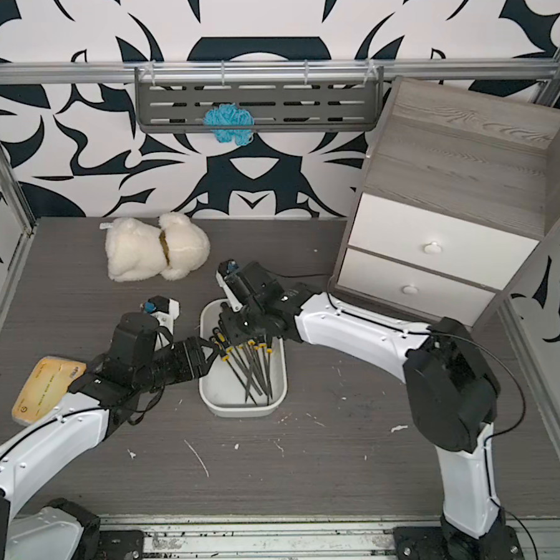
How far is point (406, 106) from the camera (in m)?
0.959
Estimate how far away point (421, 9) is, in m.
0.871
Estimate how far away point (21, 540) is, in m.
0.526
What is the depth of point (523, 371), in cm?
97.9
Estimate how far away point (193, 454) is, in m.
0.859
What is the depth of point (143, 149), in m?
1.107
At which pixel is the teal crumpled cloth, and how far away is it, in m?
(223, 114), 0.923 m
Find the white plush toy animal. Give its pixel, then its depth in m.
(136, 250), 1.010 m
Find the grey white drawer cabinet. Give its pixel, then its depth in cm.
(456, 194), 83.2 cm
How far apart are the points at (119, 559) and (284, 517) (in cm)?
27.6
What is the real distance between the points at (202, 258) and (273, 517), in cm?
54.1
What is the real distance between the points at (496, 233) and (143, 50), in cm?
72.9
